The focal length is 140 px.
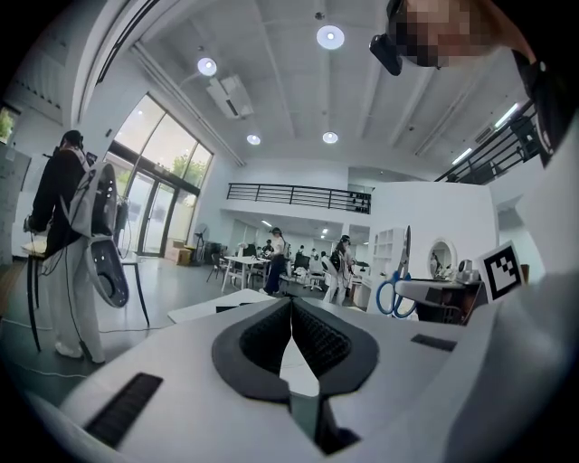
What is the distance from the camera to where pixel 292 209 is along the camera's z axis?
16.211 ft

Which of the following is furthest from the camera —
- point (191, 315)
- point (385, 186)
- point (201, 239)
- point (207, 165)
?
point (207, 165)

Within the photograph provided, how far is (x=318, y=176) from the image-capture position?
518.3cm

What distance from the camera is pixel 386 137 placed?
4.251 m

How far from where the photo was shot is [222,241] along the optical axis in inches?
229.12

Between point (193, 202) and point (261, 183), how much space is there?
2830 millimetres

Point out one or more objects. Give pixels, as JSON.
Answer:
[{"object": "scissors", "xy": [395, 281]}]

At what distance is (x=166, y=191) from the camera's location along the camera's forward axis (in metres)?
3.338

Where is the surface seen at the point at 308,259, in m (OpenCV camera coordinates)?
(0.596, 0.994, 4.329)

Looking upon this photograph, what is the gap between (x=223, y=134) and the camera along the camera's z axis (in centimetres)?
438.6

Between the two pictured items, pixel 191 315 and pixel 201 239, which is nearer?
pixel 191 315

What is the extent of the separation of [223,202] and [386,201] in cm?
613.4

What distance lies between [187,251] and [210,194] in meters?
2.412

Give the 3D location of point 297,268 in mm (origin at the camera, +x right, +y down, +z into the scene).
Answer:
(210, 1239, 4246)

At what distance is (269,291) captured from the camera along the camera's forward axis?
287.6 cm

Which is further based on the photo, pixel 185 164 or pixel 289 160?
pixel 289 160

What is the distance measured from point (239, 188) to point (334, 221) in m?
4.263

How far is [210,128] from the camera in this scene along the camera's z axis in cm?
372.6
